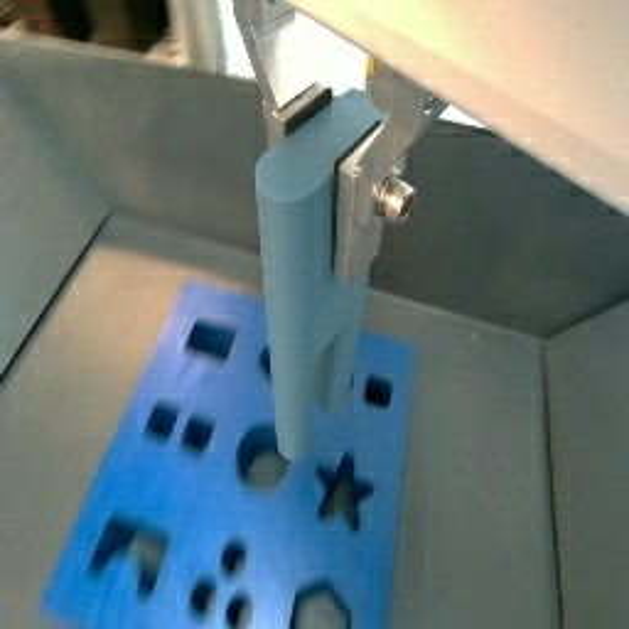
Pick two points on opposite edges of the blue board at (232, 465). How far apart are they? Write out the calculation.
Physical span ≈ 22.7 cm
Opposite edges: (110, 453), (398, 482)
Span in pixels = sqrt((398 - 110)^2 + (482 - 453)^2) = 289 px
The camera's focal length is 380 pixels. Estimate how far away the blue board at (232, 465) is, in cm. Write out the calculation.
Depth = focal length * physical span / span in pixels = 380 * 22.7 / 289 = 29.8 cm
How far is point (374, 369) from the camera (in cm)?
33.7
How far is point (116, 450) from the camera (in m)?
0.304
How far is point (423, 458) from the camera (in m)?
0.352
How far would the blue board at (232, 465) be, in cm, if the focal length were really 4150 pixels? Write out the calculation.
Depth = focal length * physical span / span in pixels = 4150 * 22.7 / 289 = 326.0 cm
